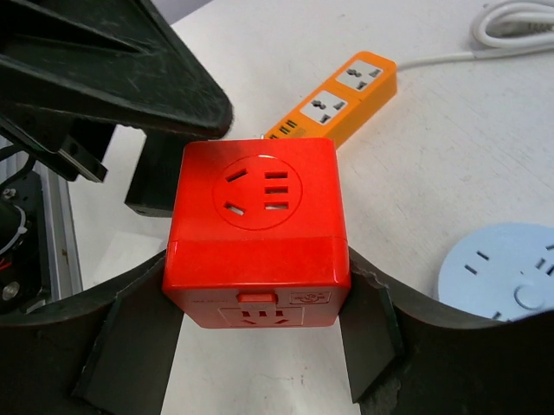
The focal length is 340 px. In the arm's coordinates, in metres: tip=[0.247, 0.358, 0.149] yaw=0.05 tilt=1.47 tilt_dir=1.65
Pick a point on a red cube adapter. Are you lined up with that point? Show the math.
Red cube adapter: pixel (258, 246)
Going straight down, the gripper lands at: (262, 250)
Error right in the image ≈ 0.011 m
Error up in the image ≈ -0.019 m
Image right, in the arm's axes = (cos(yaw), sin(yaw)) = (cos(0.05), sin(0.05)) = (0.999, 0.050)
Image up, in the arm's axes = (-sin(yaw), cos(yaw)) = (-0.050, 0.999)
Move = error right × image right + error up × image up = 0.011 × (0.999, 0.050) + (-0.019) × (-0.050, 0.999) = (0.012, -0.018) m
Target = tip + move = (0.247, 0.358) + (0.012, -0.018) = (0.259, 0.340) m
Length of the move = √(0.012² + (-0.018)²) = 0.022 m
Lined up (within 0.02 m)? 0.022 ≥ 0.02, so no
